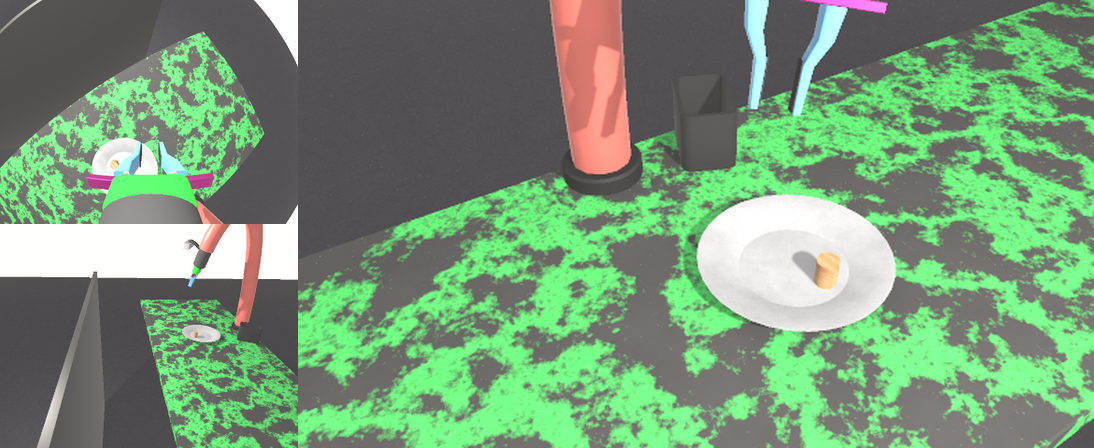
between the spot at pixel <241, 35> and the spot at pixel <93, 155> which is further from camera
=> the spot at pixel <241, 35>
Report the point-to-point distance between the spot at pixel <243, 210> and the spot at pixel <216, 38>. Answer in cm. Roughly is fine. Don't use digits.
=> two hundred fifty centimetres
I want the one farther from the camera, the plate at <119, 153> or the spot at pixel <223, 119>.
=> the spot at pixel <223, 119>
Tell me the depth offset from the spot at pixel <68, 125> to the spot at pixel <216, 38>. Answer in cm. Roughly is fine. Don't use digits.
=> one hundred twenty-three centimetres
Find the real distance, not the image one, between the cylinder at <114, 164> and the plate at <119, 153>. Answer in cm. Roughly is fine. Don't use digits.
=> four centimetres
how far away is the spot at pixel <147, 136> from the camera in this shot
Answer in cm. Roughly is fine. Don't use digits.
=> thirty-nine centimetres
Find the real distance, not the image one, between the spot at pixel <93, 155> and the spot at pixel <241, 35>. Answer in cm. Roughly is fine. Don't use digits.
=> two hundred fifty-eight centimetres
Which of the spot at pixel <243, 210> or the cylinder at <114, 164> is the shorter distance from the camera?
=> the cylinder at <114, 164>
